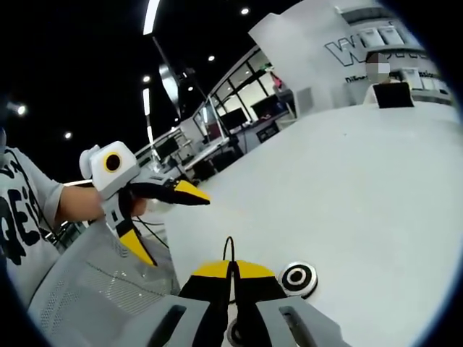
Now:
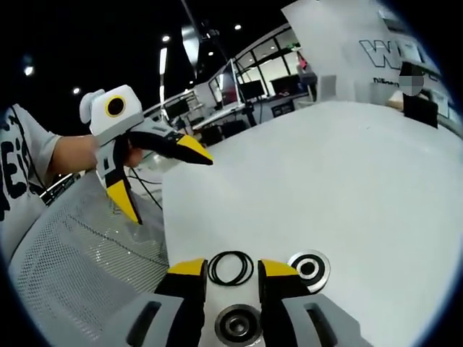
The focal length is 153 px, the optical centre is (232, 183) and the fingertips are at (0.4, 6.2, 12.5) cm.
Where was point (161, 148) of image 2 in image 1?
[161, 195]
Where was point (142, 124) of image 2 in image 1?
[140, 175]
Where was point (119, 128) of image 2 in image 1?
[120, 181]
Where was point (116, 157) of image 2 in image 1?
[123, 209]
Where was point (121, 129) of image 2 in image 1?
[122, 182]
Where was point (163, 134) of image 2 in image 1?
[160, 183]
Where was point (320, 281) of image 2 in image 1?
[308, 287]
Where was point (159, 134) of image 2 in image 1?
[157, 183]
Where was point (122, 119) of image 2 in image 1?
[121, 173]
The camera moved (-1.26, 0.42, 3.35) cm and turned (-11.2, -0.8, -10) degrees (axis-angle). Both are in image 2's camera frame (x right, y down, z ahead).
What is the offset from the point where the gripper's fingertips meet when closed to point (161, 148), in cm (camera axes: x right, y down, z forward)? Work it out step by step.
Same point in image 1: (161, 195)
Lens distortion: small
With the camera's turn undone = (161, 195) rotated by (11.2, 0.8, 10) degrees = (164, 153)
Parallax in y = 153 − 148 = 5 px, too small to triangulate
Depth ≈ 17.2 cm
Right of the camera ≈ -8.8 cm
Down from the camera ≈ -4.4 cm
From the fingertips = (right, down, depth) − fingertips = (-8.8, -4.4, 17.2) − (0.4, 6.2, 12.5) = (-9.2, -10.6, 4.7) cm
If I closed now, would that point be between the fingertips? no
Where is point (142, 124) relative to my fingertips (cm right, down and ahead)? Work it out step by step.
Same point in image 1: (140, 175)
Lens distortion: too large to triangulate
Depth ≈ 17.6 cm
Right of the camera ≈ -12.6 cm
Down from the camera ≈ -8.3 cm
From the fingertips = (right, down, depth) − fingertips = (-12.6, -8.3, 17.6) − (0.4, 6.2, 12.5) = (-13.0, -14.5, 5.1) cm
If I closed now, would that point be between the fingertips? no
